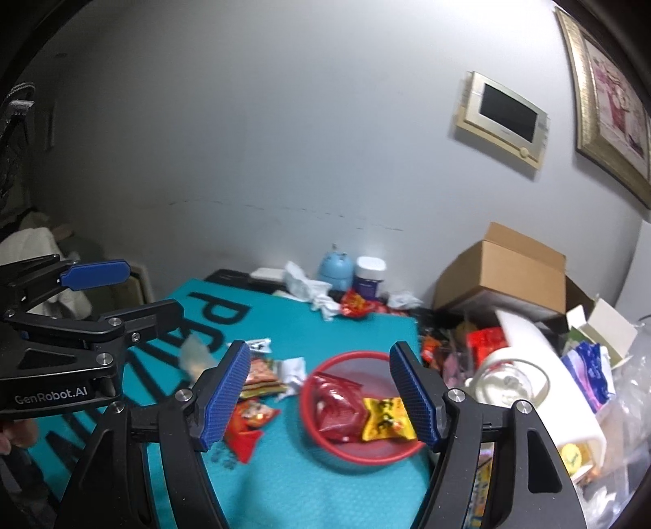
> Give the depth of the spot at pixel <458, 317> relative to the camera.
Approximately 541 millimetres.
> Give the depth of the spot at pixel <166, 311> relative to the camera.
Approximately 115 millimetres.
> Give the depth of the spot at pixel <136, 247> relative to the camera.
Approximately 823 millimetres.
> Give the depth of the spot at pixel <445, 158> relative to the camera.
Approximately 462 millimetres.
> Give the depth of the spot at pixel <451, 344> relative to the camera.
Approximately 409 millimetres.
